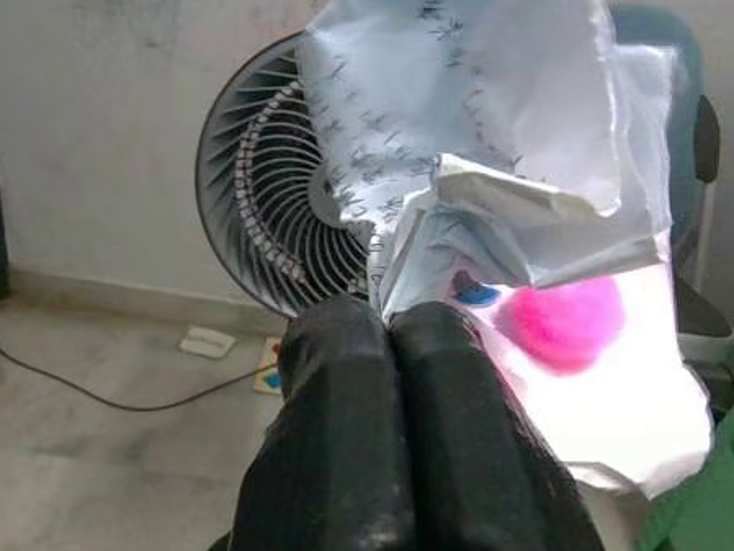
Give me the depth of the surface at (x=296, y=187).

Around 55.4 centimetres.

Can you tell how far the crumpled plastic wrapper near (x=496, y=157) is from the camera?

Around 12.2 centimetres.

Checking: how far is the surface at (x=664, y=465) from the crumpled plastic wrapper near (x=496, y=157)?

Around 6.4 centimetres.

